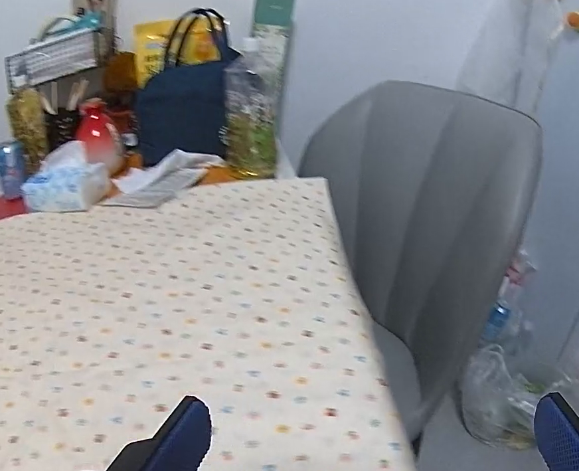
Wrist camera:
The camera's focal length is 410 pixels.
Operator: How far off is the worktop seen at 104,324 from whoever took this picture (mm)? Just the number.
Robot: 365
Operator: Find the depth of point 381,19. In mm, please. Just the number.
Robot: 954
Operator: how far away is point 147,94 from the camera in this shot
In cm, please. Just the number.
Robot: 68.3
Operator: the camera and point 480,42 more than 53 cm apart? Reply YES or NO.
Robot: YES
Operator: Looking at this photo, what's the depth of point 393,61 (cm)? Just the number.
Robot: 101.5
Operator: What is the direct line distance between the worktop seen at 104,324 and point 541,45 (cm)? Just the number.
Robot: 114.4
